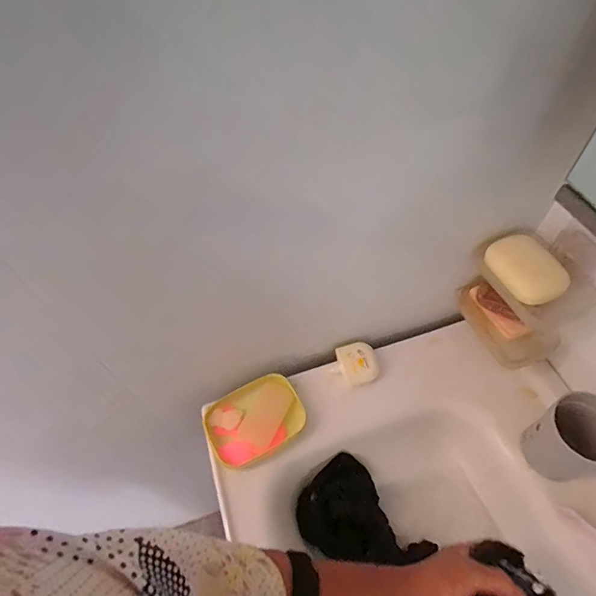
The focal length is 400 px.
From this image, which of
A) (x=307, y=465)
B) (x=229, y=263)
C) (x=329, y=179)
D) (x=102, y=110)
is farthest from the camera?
(x=307, y=465)

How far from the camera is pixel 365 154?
46.2 cm

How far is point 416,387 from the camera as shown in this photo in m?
0.580

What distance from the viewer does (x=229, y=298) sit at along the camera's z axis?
43.4 cm

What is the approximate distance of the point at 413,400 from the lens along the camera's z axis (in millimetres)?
584

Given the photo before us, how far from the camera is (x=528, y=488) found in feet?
1.746

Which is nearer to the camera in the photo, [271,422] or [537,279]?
[537,279]

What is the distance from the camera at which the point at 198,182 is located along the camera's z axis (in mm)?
284

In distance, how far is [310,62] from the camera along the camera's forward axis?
1.135 feet

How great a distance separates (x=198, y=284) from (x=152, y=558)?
0.222 meters

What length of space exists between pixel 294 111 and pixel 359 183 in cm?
14.7

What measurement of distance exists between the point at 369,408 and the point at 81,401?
0.400m

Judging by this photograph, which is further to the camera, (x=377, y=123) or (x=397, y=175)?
(x=397, y=175)

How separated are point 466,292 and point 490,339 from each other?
0.079m

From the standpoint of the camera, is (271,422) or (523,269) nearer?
(523,269)

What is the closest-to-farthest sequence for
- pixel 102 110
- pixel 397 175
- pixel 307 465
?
pixel 102 110 → pixel 397 175 → pixel 307 465

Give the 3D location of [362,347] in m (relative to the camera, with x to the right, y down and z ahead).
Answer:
(0.095, 0.073, 0.598)

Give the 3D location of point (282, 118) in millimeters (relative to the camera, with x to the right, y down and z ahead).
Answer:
(-14, -154, 345)

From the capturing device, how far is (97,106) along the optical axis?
0.128 meters

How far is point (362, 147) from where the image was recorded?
0.454 m

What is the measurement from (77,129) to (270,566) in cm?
35.8

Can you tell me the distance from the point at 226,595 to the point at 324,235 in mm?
360

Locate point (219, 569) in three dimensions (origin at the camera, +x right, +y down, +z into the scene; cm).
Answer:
(-6.1, 21.0, 31.1)
